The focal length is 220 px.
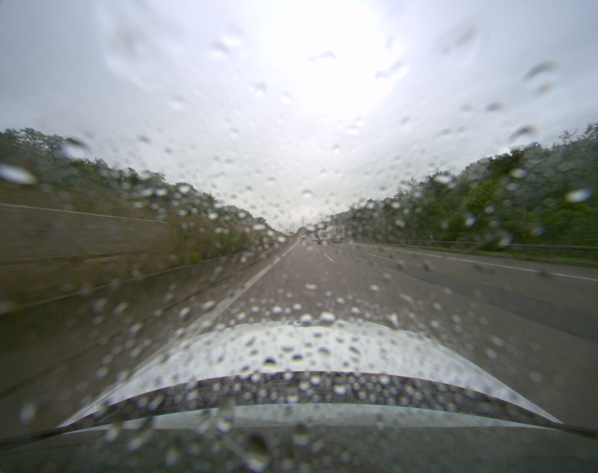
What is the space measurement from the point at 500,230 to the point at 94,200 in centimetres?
2498

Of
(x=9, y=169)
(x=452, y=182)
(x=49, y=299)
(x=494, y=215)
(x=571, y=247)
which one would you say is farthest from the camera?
(x=452, y=182)

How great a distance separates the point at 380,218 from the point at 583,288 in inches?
2967

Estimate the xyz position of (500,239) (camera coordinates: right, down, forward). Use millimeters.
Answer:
(16828, 326, 19123)

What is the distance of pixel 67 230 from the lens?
12.2 feet

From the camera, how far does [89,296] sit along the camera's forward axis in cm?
333

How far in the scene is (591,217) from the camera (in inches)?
492

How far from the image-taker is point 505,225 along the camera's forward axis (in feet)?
61.1

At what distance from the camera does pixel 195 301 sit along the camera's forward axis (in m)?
5.63

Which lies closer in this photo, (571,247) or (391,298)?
(391,298)

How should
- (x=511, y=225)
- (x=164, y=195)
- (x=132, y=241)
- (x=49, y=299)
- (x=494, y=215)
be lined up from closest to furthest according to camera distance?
(x=49, y=299) < (x=132, y=241) < (x=511, y=225) < (x=494, y=215) < (x=164, y=195)

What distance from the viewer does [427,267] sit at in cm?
1034

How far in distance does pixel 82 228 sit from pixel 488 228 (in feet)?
101

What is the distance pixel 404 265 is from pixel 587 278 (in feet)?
18.6

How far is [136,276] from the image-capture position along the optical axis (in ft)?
15.4

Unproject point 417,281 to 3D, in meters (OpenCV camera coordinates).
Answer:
(3.75, 1.50, 7.34)

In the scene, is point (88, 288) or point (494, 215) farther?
point (494, 215)

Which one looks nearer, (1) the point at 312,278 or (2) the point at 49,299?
(2) the point at 49,299

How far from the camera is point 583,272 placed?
8242 mm

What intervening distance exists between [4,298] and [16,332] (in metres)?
0.59

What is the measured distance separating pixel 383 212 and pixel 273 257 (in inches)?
2713

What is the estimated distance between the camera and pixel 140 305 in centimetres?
419

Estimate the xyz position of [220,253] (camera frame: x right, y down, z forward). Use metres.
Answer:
(-3.51, 0.76, 9.53)
